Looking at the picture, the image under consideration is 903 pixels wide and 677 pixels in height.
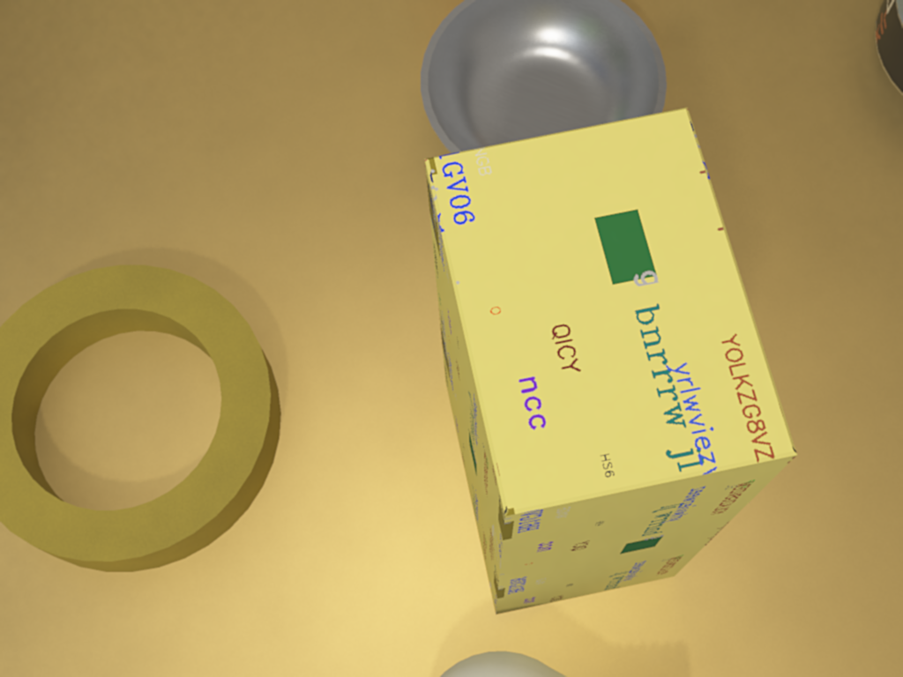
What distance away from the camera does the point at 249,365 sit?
17.03 inches

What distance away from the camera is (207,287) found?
0.444 metres

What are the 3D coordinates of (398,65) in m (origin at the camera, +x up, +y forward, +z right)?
(0.116, 0.502, -0.023)

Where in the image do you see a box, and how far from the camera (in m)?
[598, 356], 0.268 m

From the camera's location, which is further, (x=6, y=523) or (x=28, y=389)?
(x=28, y=389)

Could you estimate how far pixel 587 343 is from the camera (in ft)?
0.884

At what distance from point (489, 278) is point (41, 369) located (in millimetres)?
237

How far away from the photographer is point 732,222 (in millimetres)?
474

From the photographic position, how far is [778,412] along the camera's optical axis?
0.263 m

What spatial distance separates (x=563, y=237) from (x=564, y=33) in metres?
0.240

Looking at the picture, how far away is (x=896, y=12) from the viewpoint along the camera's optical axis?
47.1 cm

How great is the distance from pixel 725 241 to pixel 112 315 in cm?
25.6

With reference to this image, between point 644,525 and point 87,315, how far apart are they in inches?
9.26

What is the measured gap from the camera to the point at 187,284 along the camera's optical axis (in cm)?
44.4

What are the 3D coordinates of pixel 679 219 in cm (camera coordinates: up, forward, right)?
(2.8, 27.9, 5.4)

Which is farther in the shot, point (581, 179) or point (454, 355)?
point (454, 355)

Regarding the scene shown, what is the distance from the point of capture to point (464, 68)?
1.605 ft
